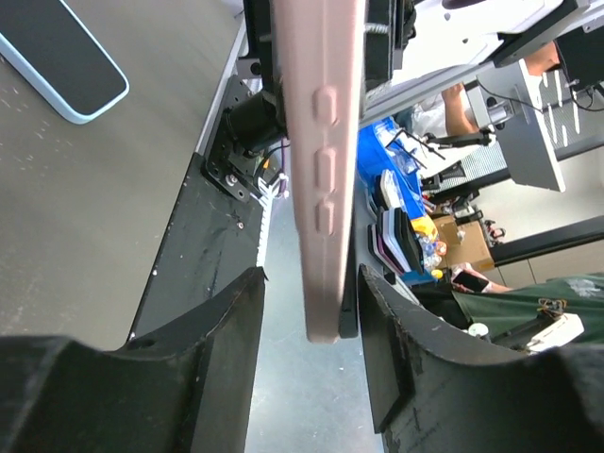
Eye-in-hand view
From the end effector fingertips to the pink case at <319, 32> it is 106 mm.
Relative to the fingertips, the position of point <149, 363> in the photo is lower.
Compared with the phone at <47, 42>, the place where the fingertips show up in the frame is lower.
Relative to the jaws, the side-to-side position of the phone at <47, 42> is 193 mm to the left.
